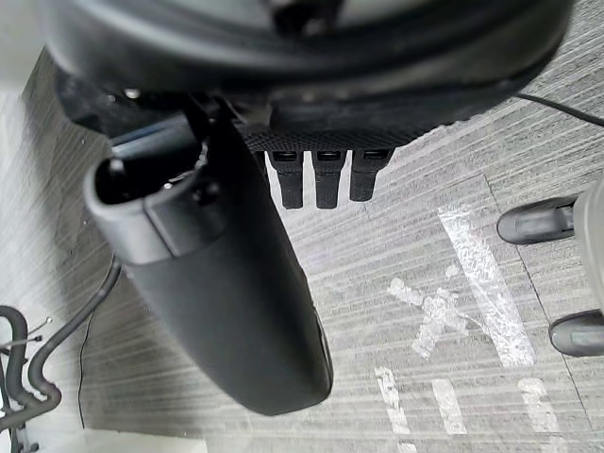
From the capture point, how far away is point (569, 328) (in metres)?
0.46

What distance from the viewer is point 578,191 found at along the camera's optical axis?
18.10 inches

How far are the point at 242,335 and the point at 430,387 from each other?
0.69 meters

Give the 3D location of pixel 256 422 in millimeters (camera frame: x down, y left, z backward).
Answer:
(594, 155, -884)

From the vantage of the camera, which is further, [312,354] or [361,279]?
[361,279]

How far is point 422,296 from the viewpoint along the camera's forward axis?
606mm

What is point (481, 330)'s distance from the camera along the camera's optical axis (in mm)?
551

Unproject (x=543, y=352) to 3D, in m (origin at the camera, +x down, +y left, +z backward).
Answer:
(0.215, -0.422, -0.499)

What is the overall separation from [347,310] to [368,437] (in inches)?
12.19

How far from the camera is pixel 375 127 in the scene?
6.4cm

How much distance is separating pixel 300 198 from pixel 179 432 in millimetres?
1315

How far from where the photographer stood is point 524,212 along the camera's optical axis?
19.18 inches

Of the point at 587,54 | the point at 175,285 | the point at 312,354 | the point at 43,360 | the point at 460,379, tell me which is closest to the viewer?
the point at 175,285

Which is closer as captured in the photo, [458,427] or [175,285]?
[175,285]

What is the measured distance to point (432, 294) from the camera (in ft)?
1.95

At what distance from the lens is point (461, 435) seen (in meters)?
0.58

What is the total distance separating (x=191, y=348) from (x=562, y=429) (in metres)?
0.72

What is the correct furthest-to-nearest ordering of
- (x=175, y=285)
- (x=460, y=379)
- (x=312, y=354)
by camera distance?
(x=460, y=379) > (x=312, y=354) > (x=175, y=285)

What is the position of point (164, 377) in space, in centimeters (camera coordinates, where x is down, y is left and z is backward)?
(57.9, 56.3, -113.0)

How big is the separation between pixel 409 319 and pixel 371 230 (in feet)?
0.69

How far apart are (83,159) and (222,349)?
1773 mm

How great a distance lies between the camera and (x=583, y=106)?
0.45m
